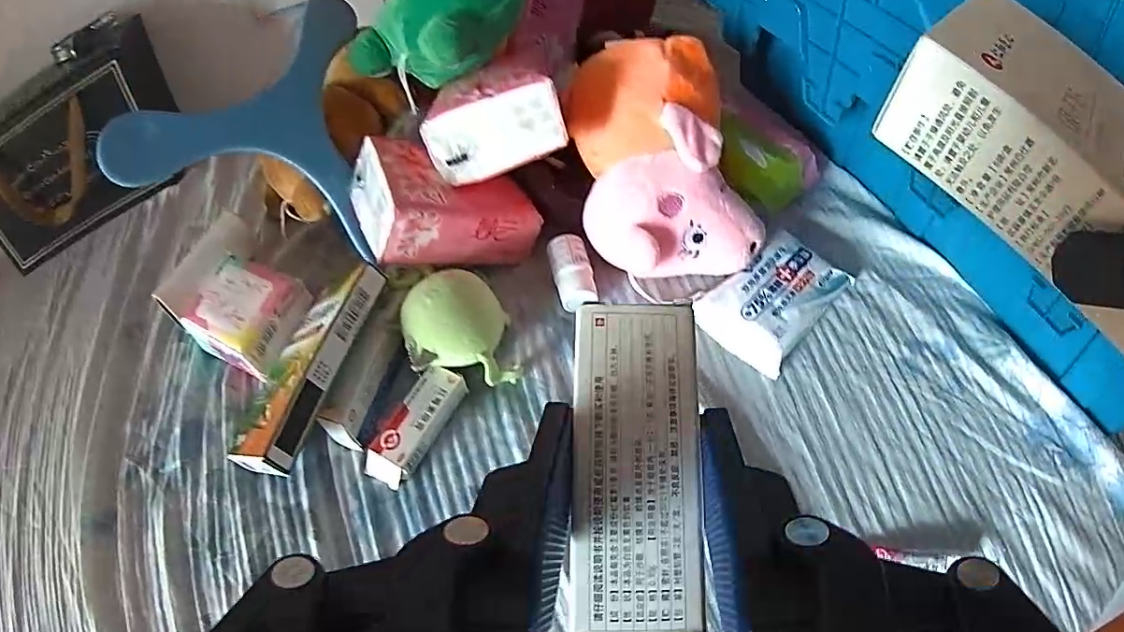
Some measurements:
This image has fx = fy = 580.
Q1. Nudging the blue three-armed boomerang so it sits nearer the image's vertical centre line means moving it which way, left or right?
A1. right

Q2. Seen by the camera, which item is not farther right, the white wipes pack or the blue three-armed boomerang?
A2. the blue three-armed boomerang

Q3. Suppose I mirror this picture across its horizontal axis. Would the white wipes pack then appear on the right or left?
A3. right

